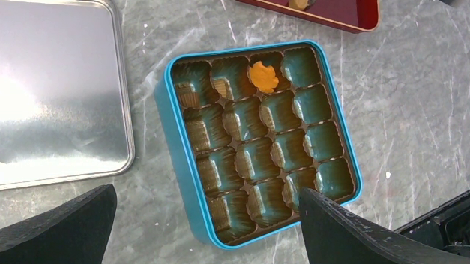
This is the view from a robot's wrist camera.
Q1. If the photo were mistakenly rotated 180 degrees and then flipped left-to-right, which side of centre would the red tray near (344, 7) be on, right or left?
A1. right

Q2. Is nudging the orange flower-shaped cookie to the left in the camera frame the way to close the gap between it and the gripper?
A2. yes

